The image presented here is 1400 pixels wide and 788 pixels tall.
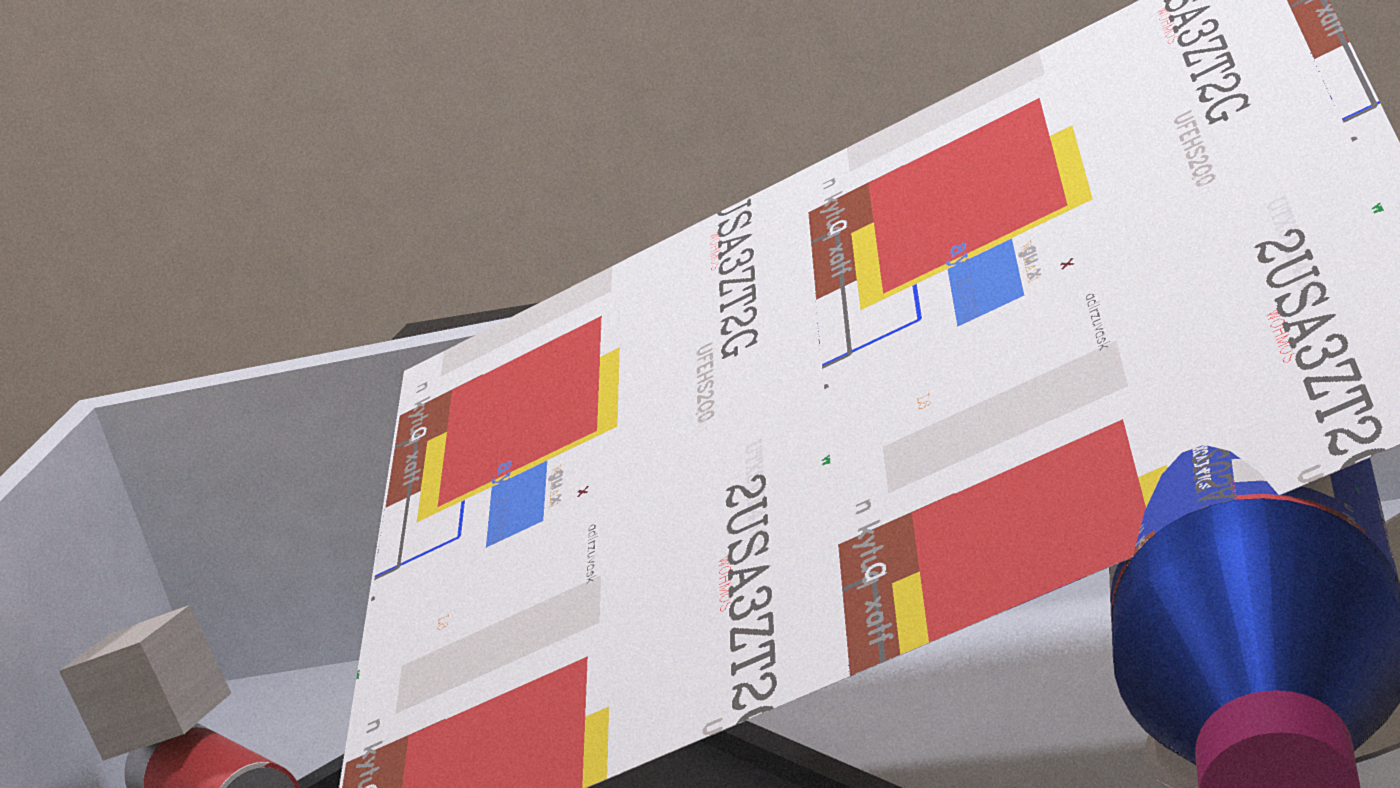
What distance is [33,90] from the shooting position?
11.203ft

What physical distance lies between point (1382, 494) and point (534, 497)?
0.989ft

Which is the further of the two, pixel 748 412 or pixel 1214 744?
pixel 748 412

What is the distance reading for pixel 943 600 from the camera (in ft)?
1.617

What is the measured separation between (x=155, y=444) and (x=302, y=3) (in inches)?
99.47

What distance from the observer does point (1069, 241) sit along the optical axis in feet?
1.845

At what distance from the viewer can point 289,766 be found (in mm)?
768

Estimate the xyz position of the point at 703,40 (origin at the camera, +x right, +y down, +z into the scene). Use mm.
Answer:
(5, -492, 3103)

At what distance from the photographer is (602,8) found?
10.241 ft

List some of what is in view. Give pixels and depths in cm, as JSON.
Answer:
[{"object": "cube", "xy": [145, 683], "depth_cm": 70.5}]

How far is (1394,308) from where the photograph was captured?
48.2 centimetres

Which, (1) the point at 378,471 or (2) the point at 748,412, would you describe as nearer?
(2) the point at 748,412

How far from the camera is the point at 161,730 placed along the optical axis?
709 mm

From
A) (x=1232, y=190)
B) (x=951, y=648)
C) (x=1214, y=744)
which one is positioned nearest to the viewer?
(x=1214, y=744)

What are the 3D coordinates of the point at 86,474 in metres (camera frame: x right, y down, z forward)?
(-0.218, 0.029, 0.794)

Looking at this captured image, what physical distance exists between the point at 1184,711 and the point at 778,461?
0.148m

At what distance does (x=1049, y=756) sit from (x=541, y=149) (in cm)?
264.7

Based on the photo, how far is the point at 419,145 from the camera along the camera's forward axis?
3.284 metres
